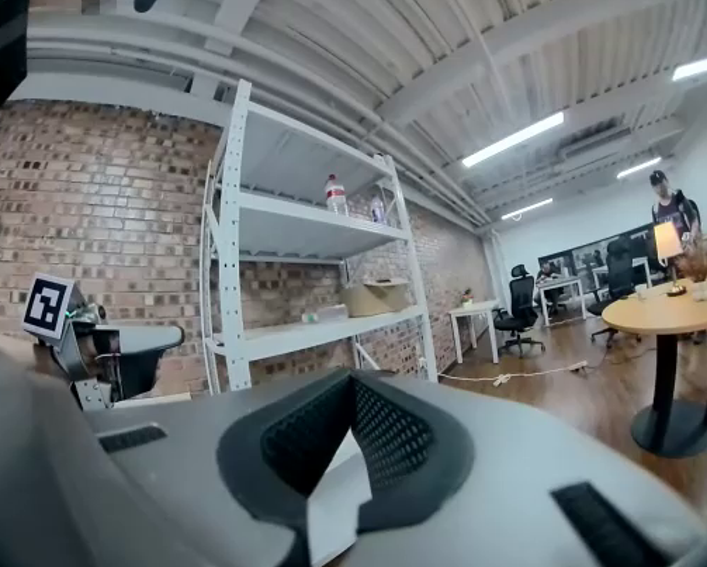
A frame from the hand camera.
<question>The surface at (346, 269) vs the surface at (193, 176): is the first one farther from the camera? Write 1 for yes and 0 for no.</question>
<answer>1</answer>
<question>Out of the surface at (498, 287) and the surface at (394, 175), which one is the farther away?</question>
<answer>surface at (498, 287)</answer>
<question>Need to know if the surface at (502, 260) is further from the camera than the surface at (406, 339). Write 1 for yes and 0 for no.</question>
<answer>1</answer>
